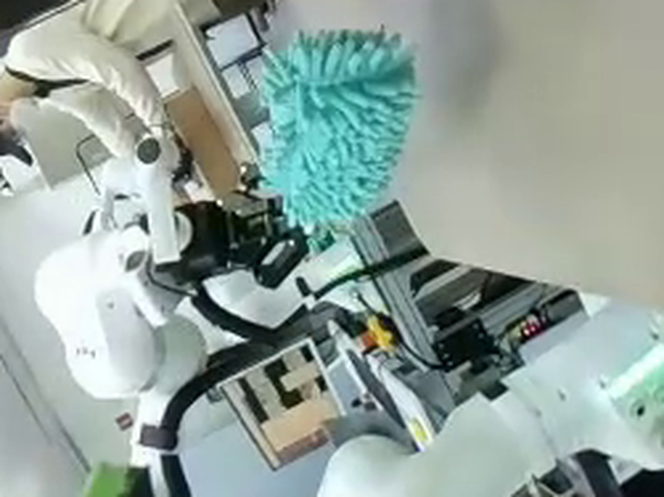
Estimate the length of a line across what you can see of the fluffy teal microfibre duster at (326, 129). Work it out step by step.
True span ≈ 10.7 cm
Endpoints: (271, 129), (406, 129)
Apparent span = 406 − 271 = 135 px
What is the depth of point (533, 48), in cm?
61.5
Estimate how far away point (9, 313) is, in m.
5.558
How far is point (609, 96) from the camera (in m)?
0.553
